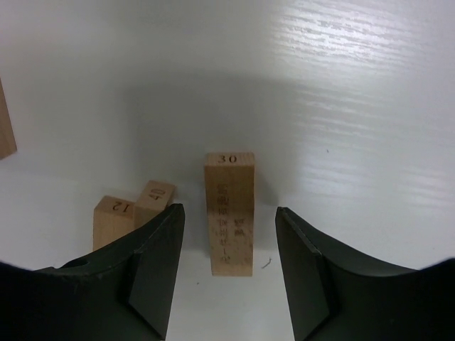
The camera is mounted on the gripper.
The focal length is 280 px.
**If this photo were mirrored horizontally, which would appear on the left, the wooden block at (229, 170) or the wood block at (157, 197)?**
the wooden block

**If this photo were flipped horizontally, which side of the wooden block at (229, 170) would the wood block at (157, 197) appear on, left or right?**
right

